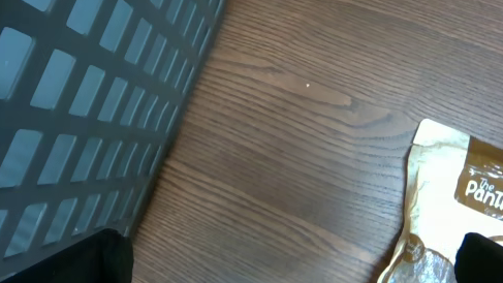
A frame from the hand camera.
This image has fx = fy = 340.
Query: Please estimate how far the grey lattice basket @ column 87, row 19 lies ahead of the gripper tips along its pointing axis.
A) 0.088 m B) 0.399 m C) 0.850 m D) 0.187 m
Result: A
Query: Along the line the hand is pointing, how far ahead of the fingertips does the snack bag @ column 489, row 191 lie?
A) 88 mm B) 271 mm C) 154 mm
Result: C
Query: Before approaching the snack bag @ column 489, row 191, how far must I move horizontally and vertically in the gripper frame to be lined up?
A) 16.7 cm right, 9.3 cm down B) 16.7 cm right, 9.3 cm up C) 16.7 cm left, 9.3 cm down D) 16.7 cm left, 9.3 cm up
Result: A
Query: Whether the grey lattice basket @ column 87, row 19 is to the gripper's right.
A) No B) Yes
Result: A
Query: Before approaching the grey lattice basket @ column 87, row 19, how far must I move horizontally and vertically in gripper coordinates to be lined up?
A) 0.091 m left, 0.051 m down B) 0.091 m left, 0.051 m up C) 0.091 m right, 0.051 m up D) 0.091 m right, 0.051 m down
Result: B
